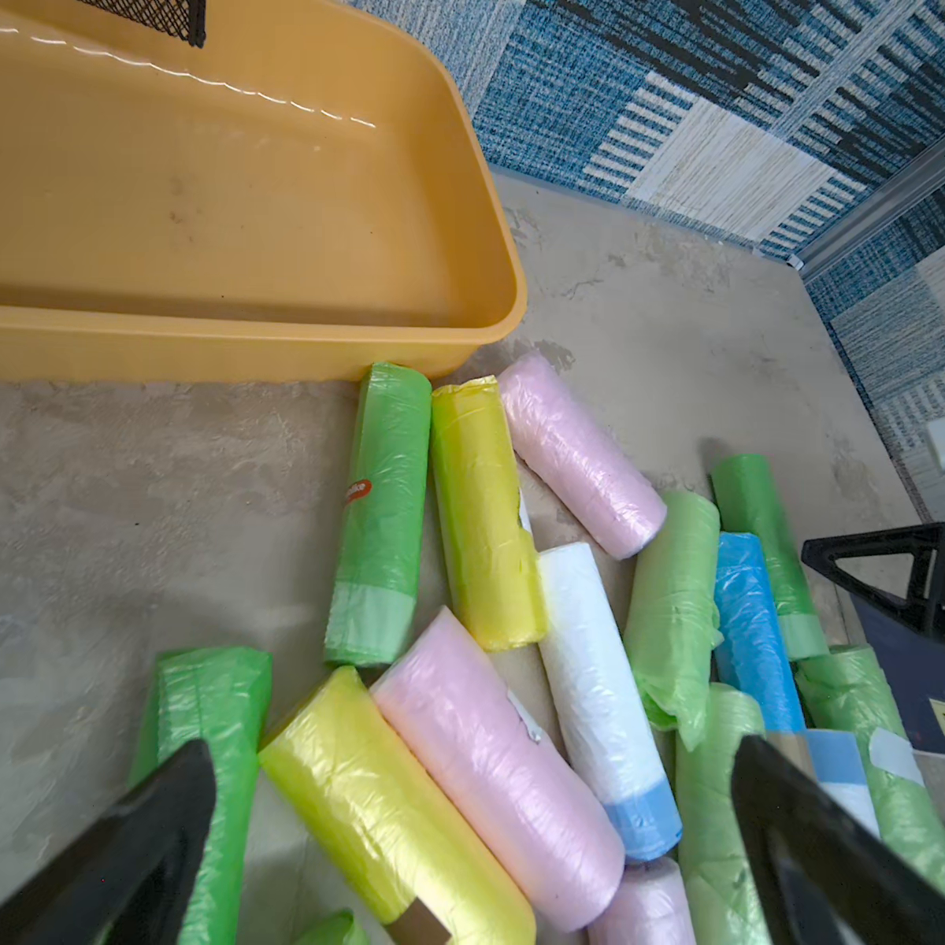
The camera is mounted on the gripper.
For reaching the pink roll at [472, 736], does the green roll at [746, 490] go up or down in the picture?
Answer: down
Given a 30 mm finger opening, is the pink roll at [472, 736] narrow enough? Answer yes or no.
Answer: no
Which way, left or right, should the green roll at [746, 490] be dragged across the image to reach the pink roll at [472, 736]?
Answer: left
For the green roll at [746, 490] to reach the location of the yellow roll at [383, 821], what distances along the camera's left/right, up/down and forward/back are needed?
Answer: left by 248 mm, down by 104 mm, back by 219 mm
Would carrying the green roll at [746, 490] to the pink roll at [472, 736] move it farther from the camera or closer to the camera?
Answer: closer
